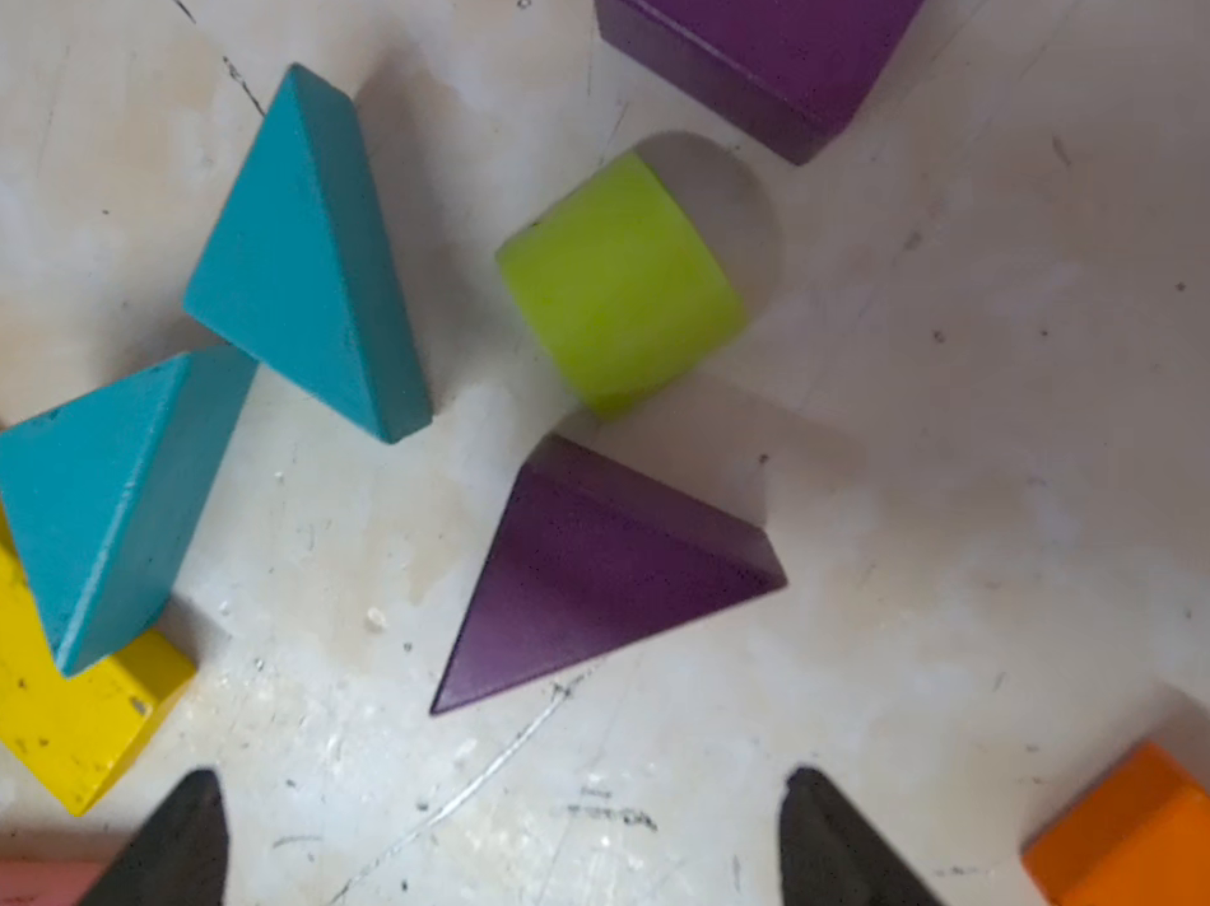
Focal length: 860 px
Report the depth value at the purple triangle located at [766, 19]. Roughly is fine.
0.12 m.
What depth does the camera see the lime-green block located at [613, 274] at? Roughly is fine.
0.14 m.
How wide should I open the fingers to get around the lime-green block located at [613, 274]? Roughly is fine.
0.03 m.
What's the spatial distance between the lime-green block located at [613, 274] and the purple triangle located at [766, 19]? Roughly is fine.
0.04 m.
